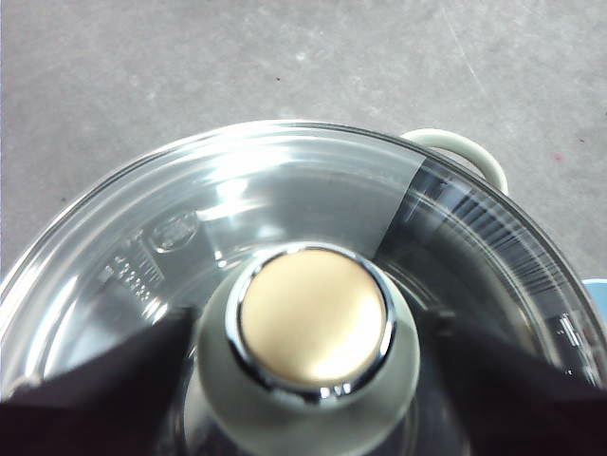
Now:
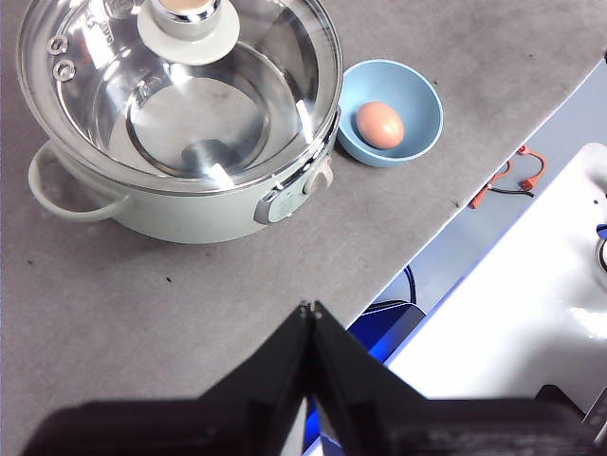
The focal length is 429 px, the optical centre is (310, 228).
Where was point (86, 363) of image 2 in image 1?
out of view
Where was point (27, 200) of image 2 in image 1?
out of view
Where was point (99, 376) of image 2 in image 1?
out of view
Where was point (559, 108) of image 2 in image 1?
out of view
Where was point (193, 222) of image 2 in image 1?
out of view
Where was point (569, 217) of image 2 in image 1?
out of view
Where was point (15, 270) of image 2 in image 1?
out of view
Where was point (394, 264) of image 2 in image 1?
out of view
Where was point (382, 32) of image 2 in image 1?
[556, 209]
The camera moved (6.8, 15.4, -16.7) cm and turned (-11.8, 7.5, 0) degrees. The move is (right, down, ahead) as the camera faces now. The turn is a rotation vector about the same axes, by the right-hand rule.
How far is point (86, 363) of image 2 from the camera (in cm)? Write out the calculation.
Match in image 1: out of view, so can't triangulate
Depth: about 38.0 cm
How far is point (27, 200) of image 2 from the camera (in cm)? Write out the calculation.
Match in image 1: out of view, so can't triangulate
Depth: about 42.2 cm
